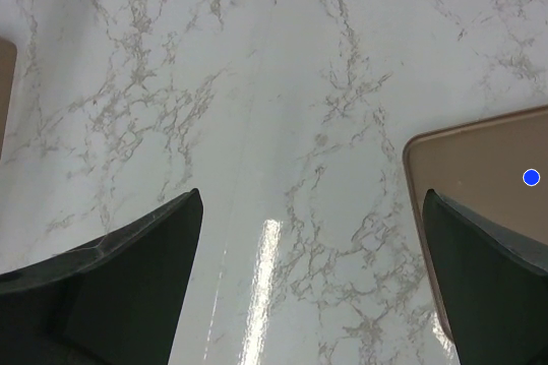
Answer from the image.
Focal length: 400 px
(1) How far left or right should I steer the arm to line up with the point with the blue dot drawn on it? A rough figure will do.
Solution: Around 19cm to the right.
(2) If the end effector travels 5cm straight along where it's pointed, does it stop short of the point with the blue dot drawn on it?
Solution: Yep.
